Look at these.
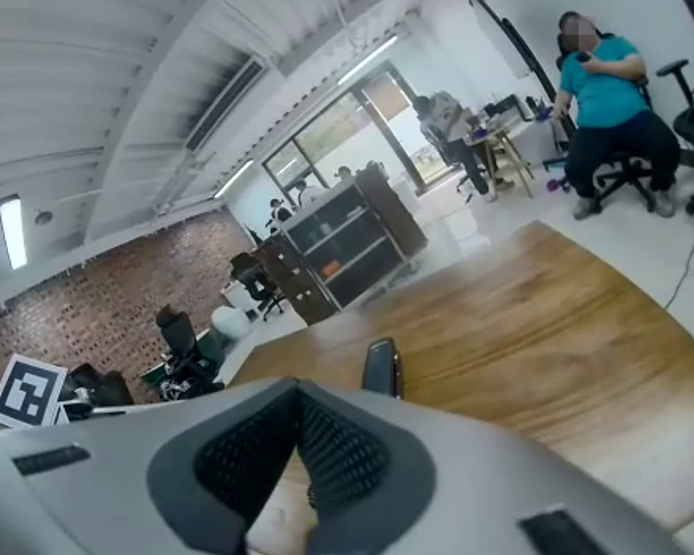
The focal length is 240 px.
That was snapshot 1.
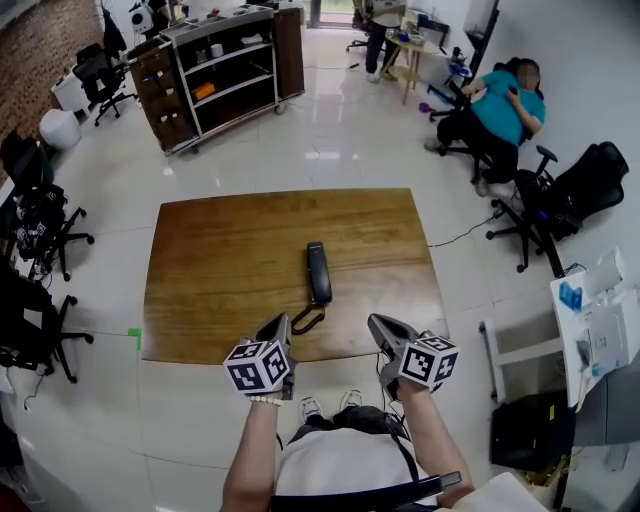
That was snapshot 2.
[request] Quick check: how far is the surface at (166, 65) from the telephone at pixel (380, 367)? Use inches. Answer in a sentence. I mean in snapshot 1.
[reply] Measured in 3D, the distance from the surface at (166, 65) to the telephone at pixel (380, 367) is 87.0 inches.
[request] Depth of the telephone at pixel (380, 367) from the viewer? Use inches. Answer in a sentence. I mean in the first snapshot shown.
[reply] The distance from the camera to the telephone at pixel (380, 367) is 13.5 inches.
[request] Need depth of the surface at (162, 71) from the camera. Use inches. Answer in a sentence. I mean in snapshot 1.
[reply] The distance from the camera to the surface at (162, 71) is 40.3 inches.
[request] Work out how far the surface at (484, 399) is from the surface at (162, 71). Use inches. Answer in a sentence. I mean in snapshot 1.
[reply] The direct distance between the surface at (484, 399) and the surface at (162, 71) works out to 91.9 inches.
